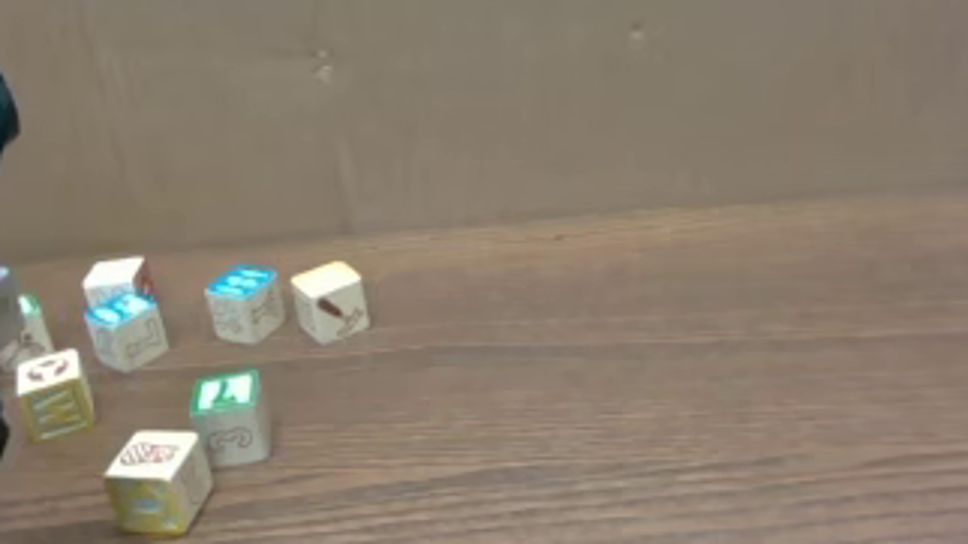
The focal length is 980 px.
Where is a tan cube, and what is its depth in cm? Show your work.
Position in the image: (160, 479)
Opposite edges: (106, 483), (211, 483)
Span in the image = 211 - 106 = 105 px
Real span ≈ 4.2 cm
Depth = focal length × real span / span in the image = 980 × 4.2 / 105 = 39.2 cm
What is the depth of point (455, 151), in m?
0.624
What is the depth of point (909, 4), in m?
0.548
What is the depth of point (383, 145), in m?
0.629
